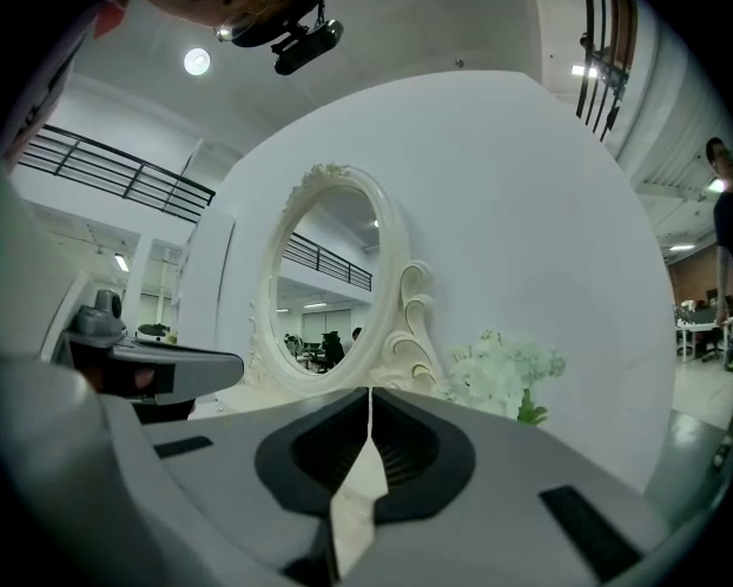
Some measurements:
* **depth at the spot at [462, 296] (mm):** 295
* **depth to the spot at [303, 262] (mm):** 568
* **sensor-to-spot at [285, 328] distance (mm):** 543
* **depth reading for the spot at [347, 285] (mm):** 459
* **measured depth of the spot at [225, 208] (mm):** 1472
